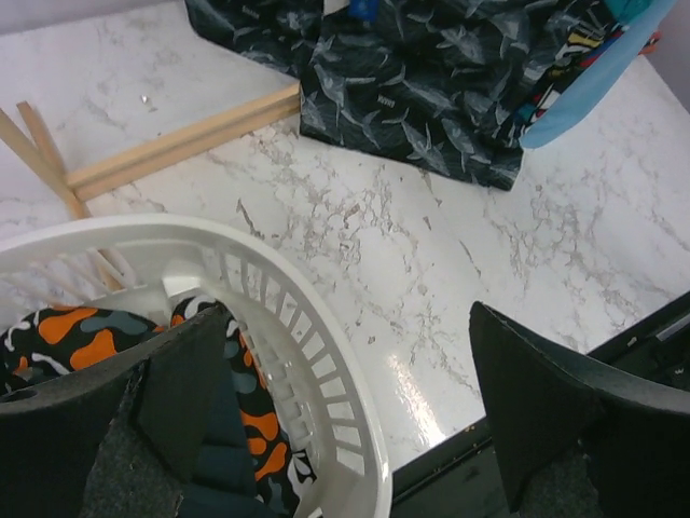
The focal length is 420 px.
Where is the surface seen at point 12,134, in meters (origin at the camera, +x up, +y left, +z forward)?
(0.111, 0.298, 0.368)

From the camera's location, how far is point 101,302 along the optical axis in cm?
42.5

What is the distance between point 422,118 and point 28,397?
58.8cm

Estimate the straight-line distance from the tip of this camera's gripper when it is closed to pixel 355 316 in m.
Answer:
0.36

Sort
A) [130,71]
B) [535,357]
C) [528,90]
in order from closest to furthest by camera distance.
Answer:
[535,357]
[528,90]
[130,71]

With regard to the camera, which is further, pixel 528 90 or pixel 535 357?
pixel 528 90

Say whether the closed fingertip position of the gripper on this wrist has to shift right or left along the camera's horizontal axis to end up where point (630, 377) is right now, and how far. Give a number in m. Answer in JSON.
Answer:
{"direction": "right", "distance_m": 0.058}

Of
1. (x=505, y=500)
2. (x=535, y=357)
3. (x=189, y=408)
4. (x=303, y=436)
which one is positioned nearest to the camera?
(x=535, y=357)

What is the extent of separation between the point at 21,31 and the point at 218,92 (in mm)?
266

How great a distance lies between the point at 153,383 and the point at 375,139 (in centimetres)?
52.6

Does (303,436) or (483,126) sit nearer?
(303,436)

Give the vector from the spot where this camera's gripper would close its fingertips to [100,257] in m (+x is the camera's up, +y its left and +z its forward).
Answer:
(0.021, 0.215, 0.214)

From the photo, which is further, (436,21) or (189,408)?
(436,21)

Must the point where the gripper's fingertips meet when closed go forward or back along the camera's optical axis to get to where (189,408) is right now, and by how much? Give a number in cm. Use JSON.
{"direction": "back", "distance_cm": 3.4}

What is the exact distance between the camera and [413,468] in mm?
470

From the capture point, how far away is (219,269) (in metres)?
0.43

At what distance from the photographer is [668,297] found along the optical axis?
596 mm

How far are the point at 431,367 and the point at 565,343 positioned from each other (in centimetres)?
18.8

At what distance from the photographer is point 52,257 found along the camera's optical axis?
0.34 meters

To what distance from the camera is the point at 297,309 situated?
1.193ft

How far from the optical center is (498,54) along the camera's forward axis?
507 mm

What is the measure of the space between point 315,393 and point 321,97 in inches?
14.18

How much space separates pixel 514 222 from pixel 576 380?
54.8 centimetres

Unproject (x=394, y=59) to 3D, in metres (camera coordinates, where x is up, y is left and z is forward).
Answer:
(0.273, -0.058, 0.572)

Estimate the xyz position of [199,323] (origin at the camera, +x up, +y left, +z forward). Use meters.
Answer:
(-0.018, 0.045, 0.124)

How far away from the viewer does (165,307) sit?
44.5 cm

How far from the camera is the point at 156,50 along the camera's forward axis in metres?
0.58
